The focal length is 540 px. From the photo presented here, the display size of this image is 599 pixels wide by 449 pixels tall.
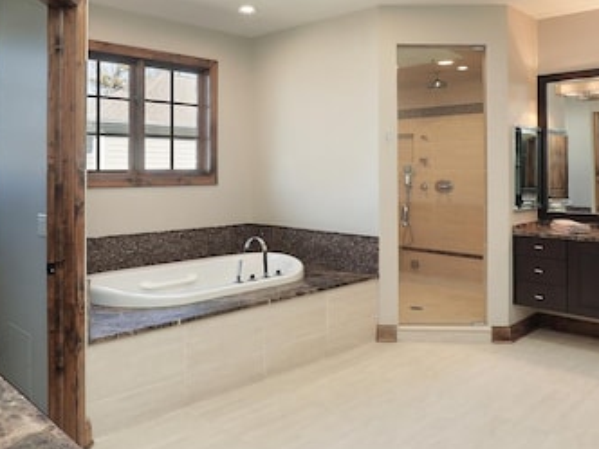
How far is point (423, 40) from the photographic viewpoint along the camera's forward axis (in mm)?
4216

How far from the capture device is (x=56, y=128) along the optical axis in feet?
8.06

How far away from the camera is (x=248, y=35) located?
4959 mm

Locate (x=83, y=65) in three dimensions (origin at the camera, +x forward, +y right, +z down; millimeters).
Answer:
(2447, -1029, -757)

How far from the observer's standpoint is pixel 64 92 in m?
2.43

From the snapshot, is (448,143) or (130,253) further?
(448,143)

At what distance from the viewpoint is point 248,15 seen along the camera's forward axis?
4.33 meters

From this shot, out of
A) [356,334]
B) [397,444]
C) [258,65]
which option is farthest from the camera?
[258,65]

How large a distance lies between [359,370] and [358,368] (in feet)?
0.11

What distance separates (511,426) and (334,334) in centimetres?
138

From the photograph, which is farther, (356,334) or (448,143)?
(448,143)

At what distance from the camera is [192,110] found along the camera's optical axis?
186 inches

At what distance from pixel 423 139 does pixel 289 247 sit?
1.60 metres

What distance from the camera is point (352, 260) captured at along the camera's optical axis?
4.48 m

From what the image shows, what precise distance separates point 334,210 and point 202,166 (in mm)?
1254

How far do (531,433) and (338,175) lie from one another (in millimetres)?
2342

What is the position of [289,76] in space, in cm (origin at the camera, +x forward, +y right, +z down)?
(481, -10, -136)

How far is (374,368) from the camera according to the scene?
3800 mm

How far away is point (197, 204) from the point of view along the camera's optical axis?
4700mm

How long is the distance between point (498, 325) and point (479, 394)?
1.14 m

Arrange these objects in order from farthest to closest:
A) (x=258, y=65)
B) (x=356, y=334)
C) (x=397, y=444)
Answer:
1. (x=258, y=65)
2. (x=356, y=334)
3. (x=397, y=444)

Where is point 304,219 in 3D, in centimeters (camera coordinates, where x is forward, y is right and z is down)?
(481, 3, -6)
